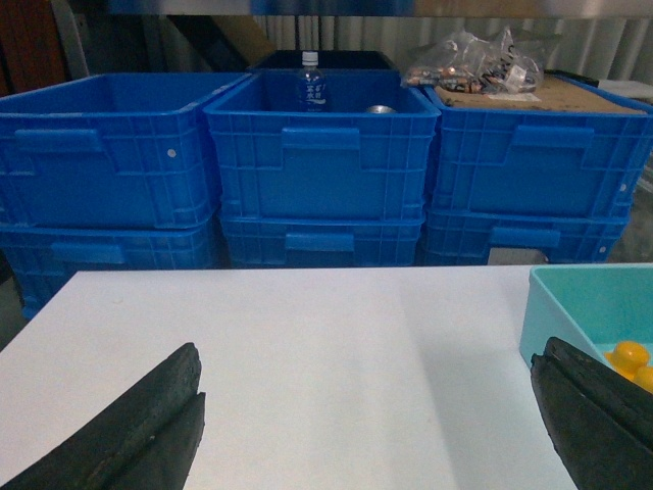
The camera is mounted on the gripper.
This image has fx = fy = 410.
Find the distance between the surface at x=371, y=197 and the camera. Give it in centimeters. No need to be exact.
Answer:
60 cm.
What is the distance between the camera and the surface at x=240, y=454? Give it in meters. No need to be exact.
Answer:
0.34 m.
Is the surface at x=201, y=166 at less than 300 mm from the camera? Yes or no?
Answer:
No.
